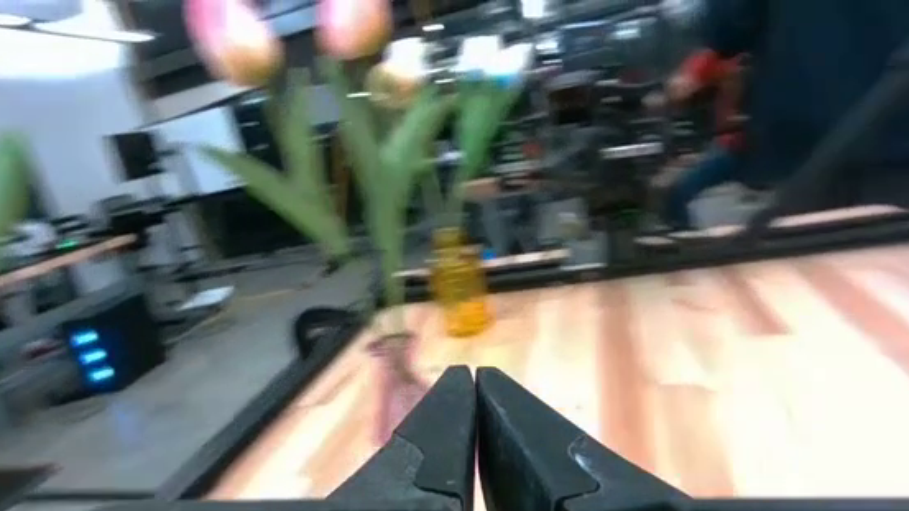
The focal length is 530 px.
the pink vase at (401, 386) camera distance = 39 centimetres
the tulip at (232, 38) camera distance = 25 centimetres
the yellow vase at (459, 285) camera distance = 64 centimetres
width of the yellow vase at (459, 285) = 6 centimetres
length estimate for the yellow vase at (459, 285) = 13 centimetres
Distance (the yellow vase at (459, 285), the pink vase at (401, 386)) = 28 centimetres
